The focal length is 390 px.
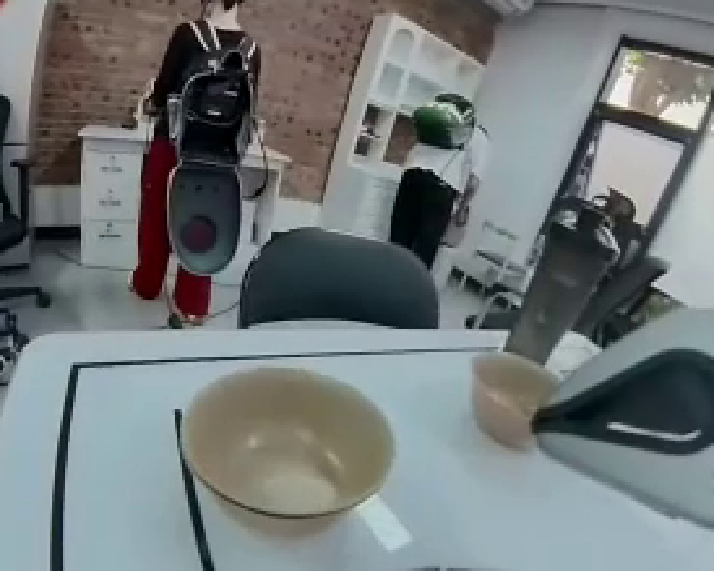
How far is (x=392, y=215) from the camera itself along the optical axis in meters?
3.003

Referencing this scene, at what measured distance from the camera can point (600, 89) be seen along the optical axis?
283.4 centimetres

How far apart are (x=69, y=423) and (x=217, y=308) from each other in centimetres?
196.7

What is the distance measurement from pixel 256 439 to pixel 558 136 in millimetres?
3513

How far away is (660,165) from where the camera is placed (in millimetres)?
2467

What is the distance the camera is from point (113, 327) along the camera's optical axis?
1754 mm

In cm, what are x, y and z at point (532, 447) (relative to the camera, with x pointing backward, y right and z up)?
(-31.9, 16.2, -14.8)

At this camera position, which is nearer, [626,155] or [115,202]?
[115,202]

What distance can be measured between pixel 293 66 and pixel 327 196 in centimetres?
102.6

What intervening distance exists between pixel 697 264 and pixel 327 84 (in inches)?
119.88

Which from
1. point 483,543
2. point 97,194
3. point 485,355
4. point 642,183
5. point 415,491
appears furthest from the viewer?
point 642,183

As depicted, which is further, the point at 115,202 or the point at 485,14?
the point at 485,14

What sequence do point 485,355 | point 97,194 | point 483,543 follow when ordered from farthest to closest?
point 97,194 → point 485,355 → point 483,543

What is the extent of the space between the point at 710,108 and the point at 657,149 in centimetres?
50.4

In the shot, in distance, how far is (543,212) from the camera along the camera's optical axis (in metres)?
3.125

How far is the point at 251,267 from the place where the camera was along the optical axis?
0.782m

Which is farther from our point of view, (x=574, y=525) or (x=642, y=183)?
(x=642, y=183)

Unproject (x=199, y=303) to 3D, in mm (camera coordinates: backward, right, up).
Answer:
(-1893, -757, -71)

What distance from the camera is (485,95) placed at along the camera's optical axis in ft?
11.650

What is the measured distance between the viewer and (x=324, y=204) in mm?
3360

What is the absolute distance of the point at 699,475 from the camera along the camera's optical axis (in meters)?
0.097

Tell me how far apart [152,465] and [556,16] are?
4.108 meters

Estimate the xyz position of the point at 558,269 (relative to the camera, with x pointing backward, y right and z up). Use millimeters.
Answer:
(-429, 235, 26)
